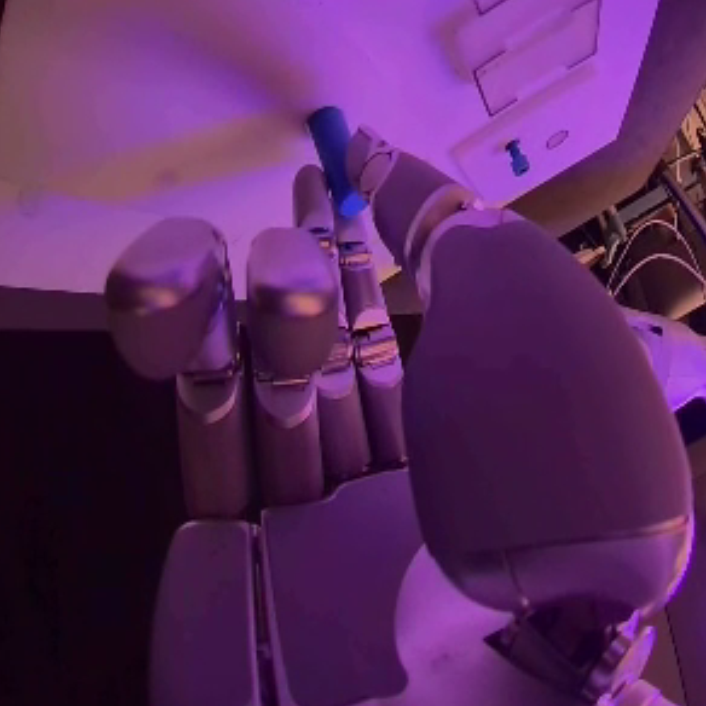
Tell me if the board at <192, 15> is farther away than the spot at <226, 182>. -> no
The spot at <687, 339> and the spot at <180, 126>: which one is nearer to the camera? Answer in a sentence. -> That's the spot at <180, 126>.
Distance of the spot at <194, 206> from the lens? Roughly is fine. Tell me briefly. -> Looks like 17 cm.
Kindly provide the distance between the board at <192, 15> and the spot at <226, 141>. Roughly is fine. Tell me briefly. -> Around 6 cm, point to point.
